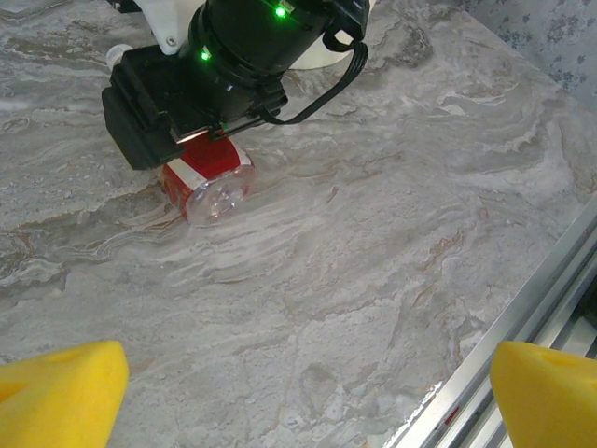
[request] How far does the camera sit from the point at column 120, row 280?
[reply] I'd say 29.0 centimeters.
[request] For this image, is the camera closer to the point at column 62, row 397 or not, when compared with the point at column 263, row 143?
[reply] yes
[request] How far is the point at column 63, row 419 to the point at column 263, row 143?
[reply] That's roughly 34.1 centimeters.
